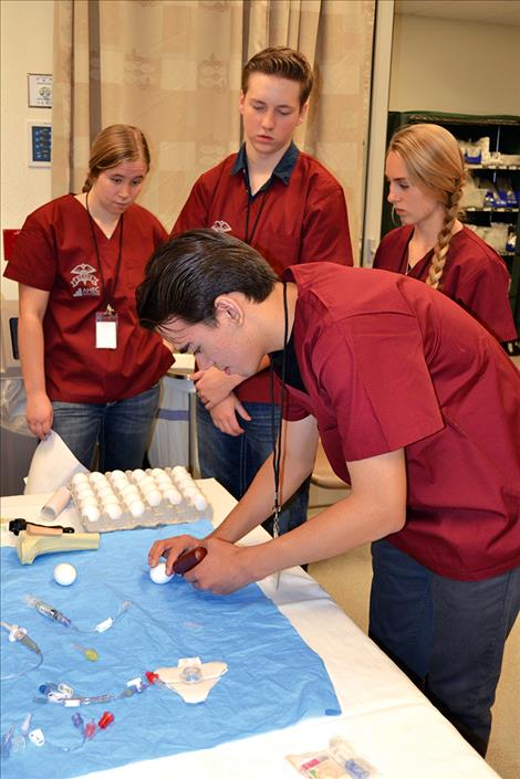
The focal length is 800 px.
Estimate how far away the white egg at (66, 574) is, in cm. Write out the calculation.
Opposite edges: (65, 562), (65, 587)
Actual span ~ 4.1 cm
Span in the image = 587 - 562 = 25 px
Depth = focal length * actual span / span in the image = 800 * 4.1 / 25 = 131.2 cm
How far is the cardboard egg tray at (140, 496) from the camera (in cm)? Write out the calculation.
Opposite edges: (72, 504), (205, 496)
Actual span ~ 26.9 cm
Span in the image = sqrt((205 - 72)**2 + (504 - 496)**2) = 133 px
Depth = focal length * actual span / span in the image = 800 * 26.9 / 133 = 161.8 cm
